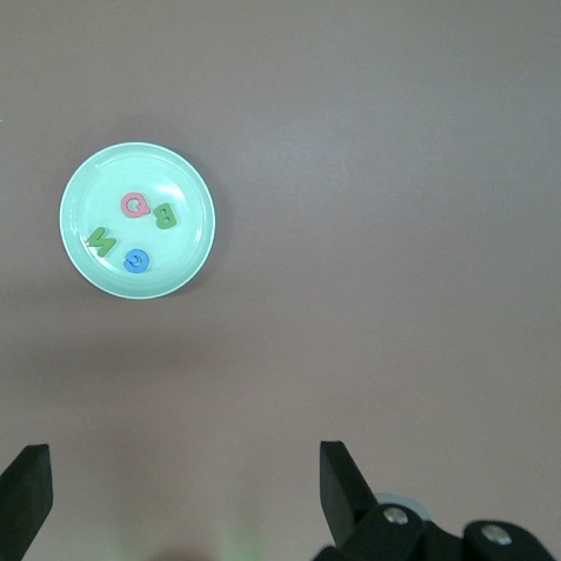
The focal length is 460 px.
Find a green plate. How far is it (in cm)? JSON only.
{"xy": [138, 214], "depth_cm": 59.8}
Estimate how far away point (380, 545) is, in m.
0.094
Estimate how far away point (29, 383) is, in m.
0.643
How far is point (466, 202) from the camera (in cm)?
59.2
